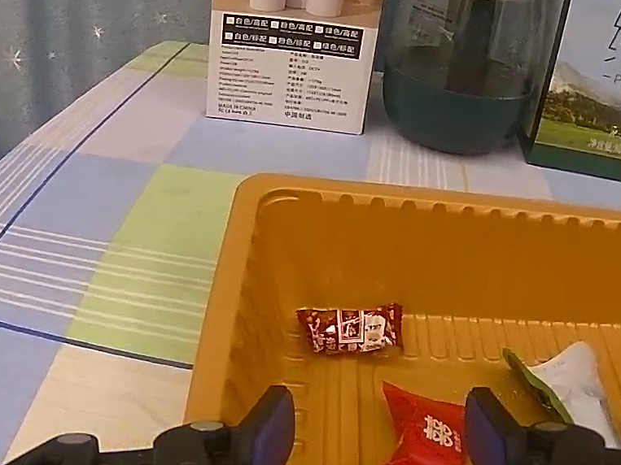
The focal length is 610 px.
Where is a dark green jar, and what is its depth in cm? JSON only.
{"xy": [463, 69], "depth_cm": 45.2}
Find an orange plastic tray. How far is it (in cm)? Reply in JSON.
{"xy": [486, 275], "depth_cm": 32.5}
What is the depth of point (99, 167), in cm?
40.8
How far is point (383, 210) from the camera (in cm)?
30.4
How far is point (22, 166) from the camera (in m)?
0.395
